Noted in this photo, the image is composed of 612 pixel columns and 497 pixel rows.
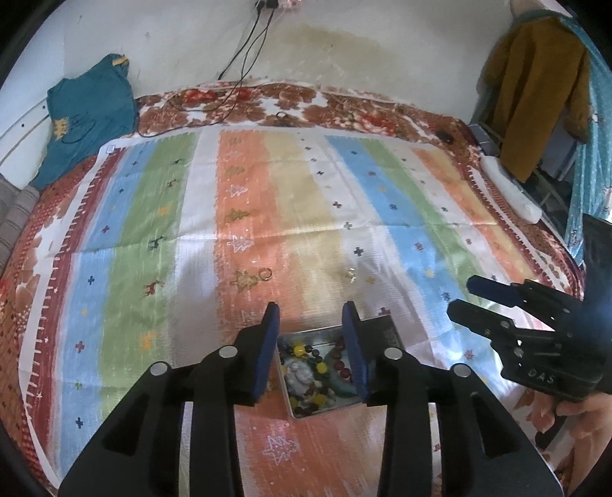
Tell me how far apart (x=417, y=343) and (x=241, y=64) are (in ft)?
3.44

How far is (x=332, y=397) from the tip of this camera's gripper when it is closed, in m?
0.18

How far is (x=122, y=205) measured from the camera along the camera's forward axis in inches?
14.16

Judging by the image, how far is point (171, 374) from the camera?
0.06 metres

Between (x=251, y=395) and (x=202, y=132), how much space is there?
689 mm

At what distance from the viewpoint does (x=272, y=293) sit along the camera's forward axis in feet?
1.07

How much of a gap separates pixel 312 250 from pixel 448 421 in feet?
1.13

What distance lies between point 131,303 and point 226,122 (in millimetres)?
595

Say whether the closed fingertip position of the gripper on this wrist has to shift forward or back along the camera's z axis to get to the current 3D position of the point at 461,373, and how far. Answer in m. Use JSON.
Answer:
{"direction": "back", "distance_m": 0.075}

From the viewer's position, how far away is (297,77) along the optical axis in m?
0.78

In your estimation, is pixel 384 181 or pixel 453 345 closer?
pixel 453 345

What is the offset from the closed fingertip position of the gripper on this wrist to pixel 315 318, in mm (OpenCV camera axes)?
(8, 56, 184)

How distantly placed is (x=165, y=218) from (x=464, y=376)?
0.45 m

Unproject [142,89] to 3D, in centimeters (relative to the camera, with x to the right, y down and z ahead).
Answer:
(-70.6, -68.4, 60.9)

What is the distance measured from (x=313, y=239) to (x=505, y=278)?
49.6 centimetres

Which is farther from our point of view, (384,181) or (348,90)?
(348,90)

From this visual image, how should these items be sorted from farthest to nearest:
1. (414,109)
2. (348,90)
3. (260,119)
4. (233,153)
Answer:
(414,109)
(348,90)
(260,119)
(233,153)

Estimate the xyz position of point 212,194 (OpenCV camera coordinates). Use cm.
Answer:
(-19.1, -11.3, 41.9)

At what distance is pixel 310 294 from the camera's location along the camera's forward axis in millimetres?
336

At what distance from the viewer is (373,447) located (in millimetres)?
202

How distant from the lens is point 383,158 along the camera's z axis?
2.146 ft

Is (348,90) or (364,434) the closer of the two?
(364,434)

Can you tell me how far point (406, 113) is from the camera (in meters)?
0.89

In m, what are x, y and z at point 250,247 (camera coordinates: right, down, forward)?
(-0.095, -0.008, 0.366)

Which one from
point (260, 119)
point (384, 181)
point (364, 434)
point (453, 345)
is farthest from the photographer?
point (260, 119)

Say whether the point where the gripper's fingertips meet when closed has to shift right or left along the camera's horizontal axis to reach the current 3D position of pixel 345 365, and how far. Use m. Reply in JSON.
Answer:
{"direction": "right", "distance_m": 0.045}

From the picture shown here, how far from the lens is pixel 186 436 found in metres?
0.17
